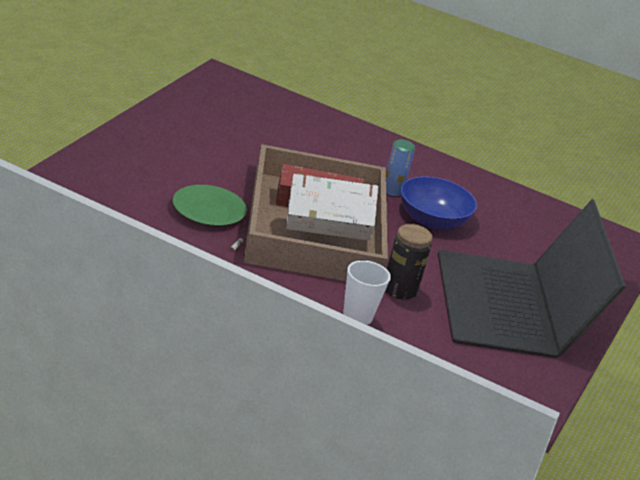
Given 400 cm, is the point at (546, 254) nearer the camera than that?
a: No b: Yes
b
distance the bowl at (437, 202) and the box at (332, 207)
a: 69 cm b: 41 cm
b
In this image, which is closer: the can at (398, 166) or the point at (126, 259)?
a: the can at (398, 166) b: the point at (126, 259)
b
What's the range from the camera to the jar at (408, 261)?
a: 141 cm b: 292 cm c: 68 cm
b
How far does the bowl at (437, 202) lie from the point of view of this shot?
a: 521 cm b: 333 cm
b
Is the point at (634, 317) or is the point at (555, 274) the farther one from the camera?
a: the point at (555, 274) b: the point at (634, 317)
b
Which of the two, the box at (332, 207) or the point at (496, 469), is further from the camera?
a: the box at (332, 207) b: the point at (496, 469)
a
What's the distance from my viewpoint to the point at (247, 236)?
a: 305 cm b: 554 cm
a
